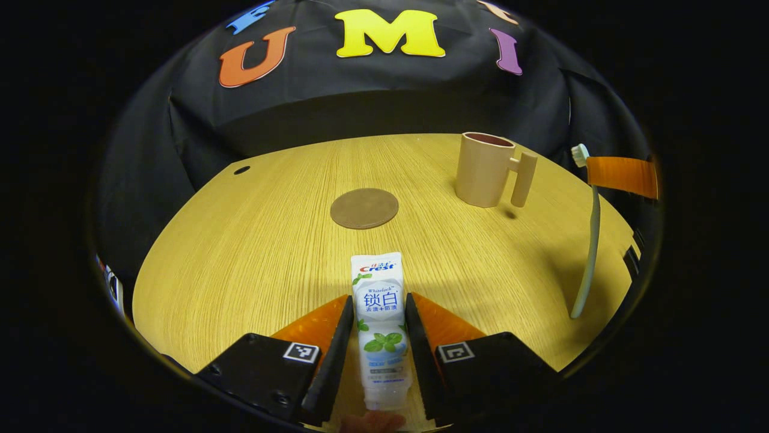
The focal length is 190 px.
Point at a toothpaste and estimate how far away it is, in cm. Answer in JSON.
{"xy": [382, 322], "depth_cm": 11.3}
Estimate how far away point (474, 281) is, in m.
0.156
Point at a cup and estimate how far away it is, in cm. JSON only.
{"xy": [487, 161], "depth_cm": 19.1}
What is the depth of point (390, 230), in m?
0.215
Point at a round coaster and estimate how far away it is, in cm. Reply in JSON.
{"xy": [364, 208], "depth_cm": 24.6}
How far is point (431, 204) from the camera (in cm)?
25.2
